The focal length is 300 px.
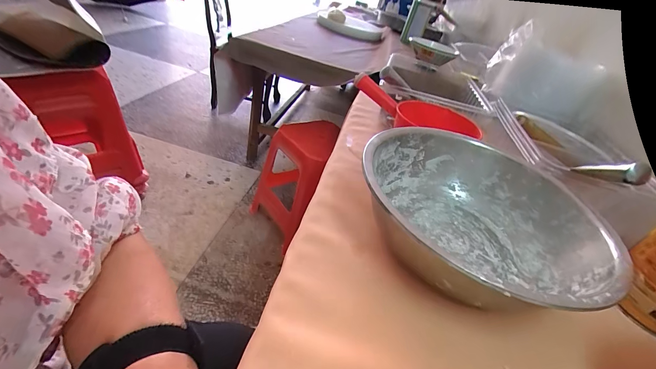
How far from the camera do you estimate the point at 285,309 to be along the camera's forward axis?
1.059 feet

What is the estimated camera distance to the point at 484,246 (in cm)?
48.3

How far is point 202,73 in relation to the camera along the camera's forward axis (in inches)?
92.86

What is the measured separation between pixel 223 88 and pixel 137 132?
74.5 centimetres

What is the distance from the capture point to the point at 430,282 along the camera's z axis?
35.5 cm

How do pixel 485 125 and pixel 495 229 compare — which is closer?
pixel 495 229

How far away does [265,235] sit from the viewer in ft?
4.34

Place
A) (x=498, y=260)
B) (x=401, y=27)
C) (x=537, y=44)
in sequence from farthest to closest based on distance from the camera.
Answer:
(x=401, y=27) > (x=537, y=44) > (x=498, y=260)

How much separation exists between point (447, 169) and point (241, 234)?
98.4cm

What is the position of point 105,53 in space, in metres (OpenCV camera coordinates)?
(-0.690, -0.408, 0.930)

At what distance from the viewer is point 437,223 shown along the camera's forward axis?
1.655ft

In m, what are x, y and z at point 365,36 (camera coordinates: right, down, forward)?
(0.177, -0.699, 1.414)

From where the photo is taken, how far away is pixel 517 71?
2.869 feet

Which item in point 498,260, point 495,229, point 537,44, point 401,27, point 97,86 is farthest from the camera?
point 401,27

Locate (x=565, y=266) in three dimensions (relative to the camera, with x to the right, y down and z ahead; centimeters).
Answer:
(33.2, 11.5, 41.8)

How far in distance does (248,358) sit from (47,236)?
0.649 feet

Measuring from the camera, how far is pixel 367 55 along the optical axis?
58.15 inches

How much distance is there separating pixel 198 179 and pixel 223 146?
35.1 centimetres

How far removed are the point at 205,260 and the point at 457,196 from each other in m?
1.00

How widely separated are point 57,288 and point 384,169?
0.43 m

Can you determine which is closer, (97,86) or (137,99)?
(97,86)

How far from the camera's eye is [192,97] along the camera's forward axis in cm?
209.0
